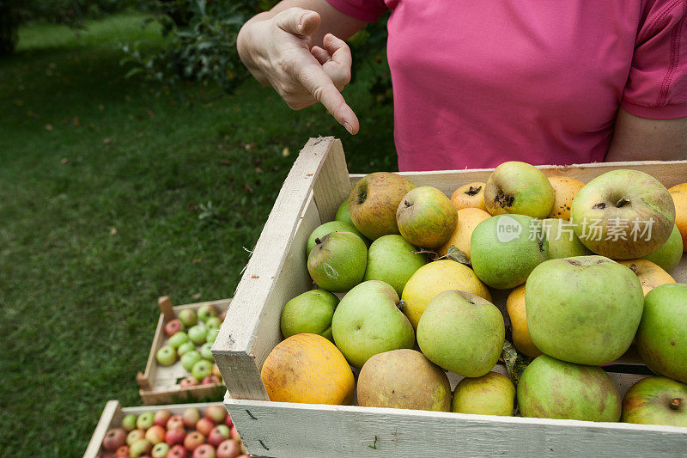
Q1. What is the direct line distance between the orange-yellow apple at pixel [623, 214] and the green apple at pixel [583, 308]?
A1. 99 mm

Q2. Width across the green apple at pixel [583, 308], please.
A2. 87 mm

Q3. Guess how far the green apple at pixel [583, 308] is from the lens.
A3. 422 mm

